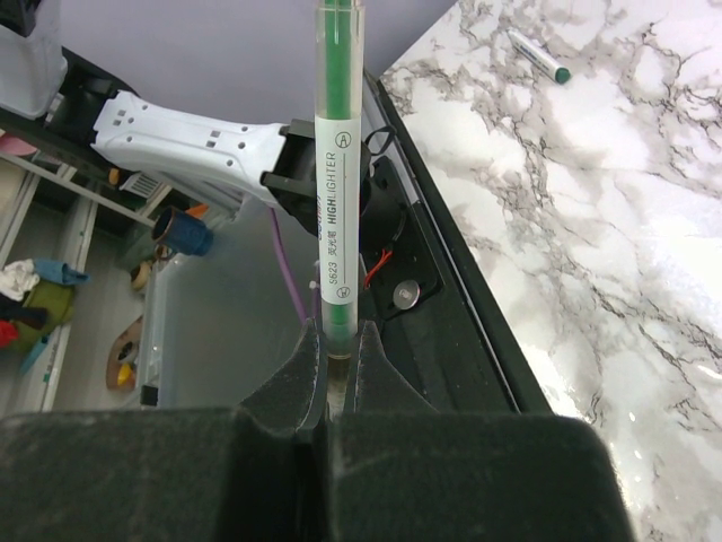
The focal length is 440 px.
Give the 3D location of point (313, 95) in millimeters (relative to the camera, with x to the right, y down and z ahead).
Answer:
(-75, -263, 653)

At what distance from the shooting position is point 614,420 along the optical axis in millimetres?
275

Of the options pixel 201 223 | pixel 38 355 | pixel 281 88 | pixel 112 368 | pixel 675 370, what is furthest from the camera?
pixel 112 368

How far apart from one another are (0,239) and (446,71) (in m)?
2.094

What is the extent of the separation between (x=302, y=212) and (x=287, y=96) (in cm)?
34.3

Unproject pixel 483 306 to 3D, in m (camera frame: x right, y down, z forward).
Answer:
(0.099, 0.027, 0.368)

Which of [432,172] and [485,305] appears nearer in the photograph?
[485,305]

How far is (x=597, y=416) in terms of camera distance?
282mm

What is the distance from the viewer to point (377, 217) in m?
0.425

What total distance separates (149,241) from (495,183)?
2.537m

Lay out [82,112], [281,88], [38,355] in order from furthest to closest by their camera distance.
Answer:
[38,355], [281,88], [82,112]

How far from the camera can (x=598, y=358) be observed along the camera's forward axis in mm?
294

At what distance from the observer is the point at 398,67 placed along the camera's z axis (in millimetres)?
581

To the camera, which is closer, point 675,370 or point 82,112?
point 675,370

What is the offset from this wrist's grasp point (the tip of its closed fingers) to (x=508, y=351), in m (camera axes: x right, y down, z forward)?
(0.117, 0.040, 0.190)

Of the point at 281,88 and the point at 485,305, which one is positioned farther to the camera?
the point at 281,88

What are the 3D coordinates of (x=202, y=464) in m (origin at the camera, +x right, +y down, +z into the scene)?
(-0.012, 0.014, 0.033)

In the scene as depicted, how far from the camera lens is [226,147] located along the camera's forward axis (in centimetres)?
38.4

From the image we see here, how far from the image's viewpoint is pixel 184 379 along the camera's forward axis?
25.50 inches

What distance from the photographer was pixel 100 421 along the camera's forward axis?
35mm

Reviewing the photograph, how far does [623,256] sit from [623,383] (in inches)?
3.46

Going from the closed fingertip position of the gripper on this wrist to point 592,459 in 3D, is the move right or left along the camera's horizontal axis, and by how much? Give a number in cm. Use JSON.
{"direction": "right", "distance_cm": 2.3}

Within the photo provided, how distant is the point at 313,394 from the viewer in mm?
85

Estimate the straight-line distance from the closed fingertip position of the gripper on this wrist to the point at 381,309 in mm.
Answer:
286

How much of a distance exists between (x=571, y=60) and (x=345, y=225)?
396 millimetres

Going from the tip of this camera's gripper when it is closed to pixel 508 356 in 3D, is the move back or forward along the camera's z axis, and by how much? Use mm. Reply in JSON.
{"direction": "forward", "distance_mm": 188}

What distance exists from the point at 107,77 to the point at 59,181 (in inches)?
83.46
